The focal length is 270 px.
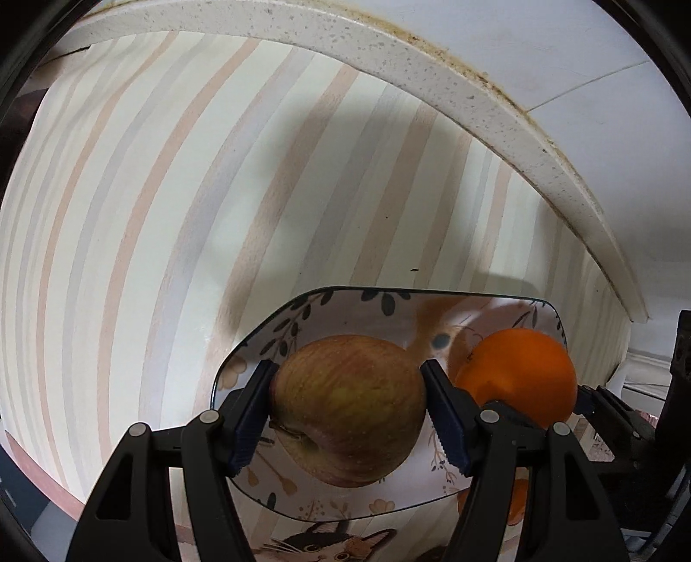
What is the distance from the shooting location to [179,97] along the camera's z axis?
0.367 ft

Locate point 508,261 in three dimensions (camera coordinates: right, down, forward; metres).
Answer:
(0.128, -0.025, 0.181)

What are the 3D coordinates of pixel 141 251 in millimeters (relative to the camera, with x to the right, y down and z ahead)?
(-119, -24, 118)

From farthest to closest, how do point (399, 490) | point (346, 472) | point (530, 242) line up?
point (530, 242) → point (399, 490) → point (346, 472)

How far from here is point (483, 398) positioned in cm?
11.9

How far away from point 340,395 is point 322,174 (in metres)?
0.119

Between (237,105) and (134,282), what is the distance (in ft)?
0.406

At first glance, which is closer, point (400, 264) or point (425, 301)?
point (425, 301)

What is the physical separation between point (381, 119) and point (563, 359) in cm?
18.4

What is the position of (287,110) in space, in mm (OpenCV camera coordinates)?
(-37, -113, 132)

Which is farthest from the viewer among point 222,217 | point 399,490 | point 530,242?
point 530,242

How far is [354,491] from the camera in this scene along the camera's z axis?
5.77 inches

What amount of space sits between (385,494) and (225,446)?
0.145 metres

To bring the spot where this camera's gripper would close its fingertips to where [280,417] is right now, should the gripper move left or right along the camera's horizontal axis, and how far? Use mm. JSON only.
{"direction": "left", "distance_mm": 26}

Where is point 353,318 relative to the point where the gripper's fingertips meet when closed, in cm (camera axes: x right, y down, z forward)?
(0.3, -2.2, 0.0)

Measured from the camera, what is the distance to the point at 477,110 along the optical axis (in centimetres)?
14.0

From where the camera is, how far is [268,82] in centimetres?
12.6

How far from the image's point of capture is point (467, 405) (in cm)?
8.1

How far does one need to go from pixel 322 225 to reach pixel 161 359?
125 mm

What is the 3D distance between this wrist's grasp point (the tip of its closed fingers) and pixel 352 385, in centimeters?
4.5

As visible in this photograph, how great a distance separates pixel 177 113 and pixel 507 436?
0.229m

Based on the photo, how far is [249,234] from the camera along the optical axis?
0.134m

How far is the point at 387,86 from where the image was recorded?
0.477 feet

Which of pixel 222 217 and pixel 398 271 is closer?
pixel 222 217

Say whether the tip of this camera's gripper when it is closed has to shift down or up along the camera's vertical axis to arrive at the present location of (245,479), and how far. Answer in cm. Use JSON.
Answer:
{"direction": "down", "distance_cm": 7.1}

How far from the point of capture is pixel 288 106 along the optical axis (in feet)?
0.433

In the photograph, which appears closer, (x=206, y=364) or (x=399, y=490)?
(x=206, y=364)
